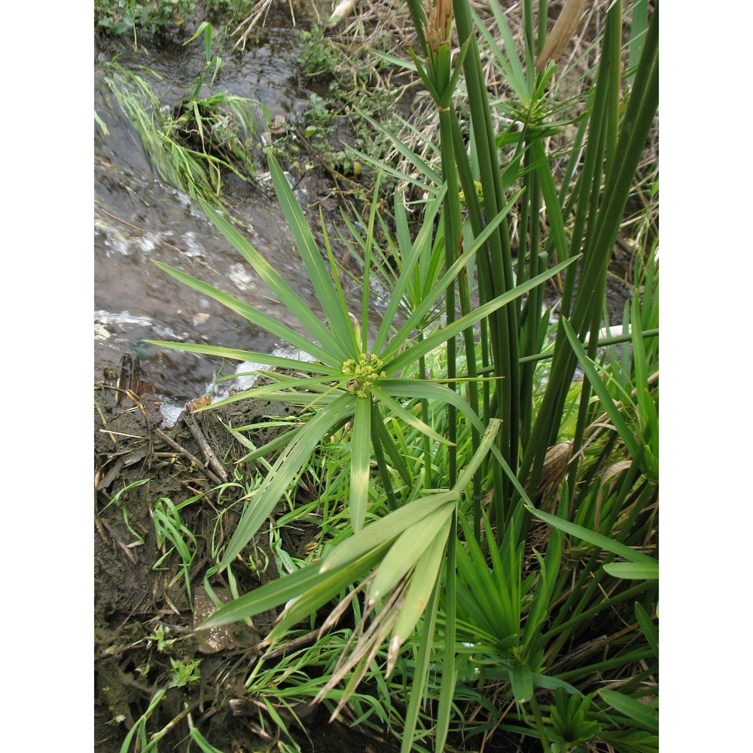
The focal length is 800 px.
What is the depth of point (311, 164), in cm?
184.4
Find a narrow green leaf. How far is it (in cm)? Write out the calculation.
Pixel: (313, 260)
Edge pixels: (268, 153), (351, 355)
Apparent span = √((351 − 268)² + (355 − 153)²) = 218 px
Actual span ≈ 17.7 cm
Distance = focal length × actual span / apparent span = 800 × 17.7 / 218 = 65.0 cm
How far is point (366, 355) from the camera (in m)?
0.649
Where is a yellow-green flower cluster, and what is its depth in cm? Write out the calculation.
Pixel: (363, 373)
Edge pixels: (350, 392), (376, 355)
Apparent span = √((376 − 350)² + (392 − 355)²) = 45 px
Actual span ≈ 3.7 cm
Distance = focal length × actual span / apparent span = 800 × 3.7 / 45 = 65.8 cm
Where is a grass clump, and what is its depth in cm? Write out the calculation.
Pixel: (191, 126)
Edge pixels: (108, 62), (253, 172)
Apparent span = √((253 − 108)² + (172 − 62)²) = 182 px
Actual span ≈ 39.0 cm
Distance = focal length × actual span / apparent span = 800 × 39.0 / 182 = 171.4 cm
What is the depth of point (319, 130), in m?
1.881
